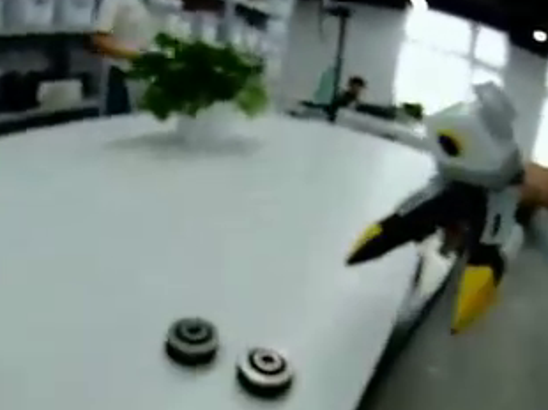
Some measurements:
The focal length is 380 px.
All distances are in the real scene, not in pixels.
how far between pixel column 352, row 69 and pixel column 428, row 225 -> 520 cm
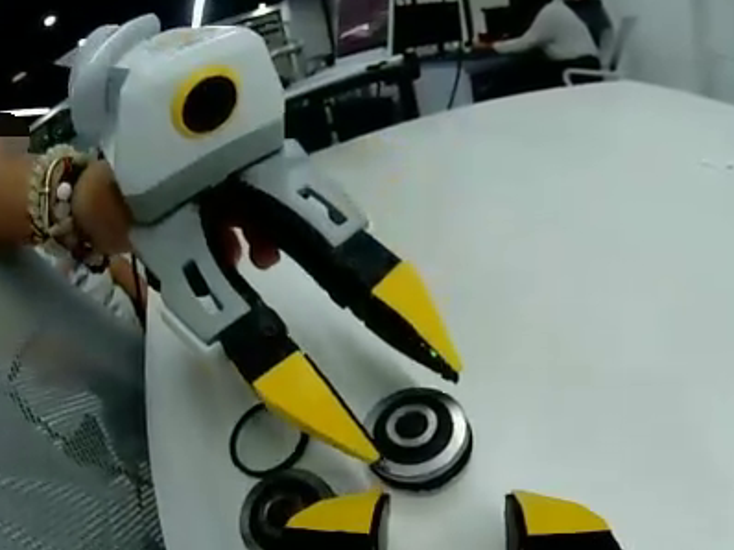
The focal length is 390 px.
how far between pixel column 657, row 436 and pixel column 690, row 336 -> 7 cm
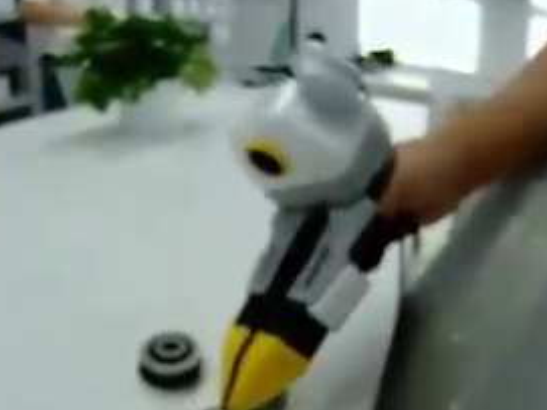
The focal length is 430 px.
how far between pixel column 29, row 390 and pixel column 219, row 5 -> 476 cm
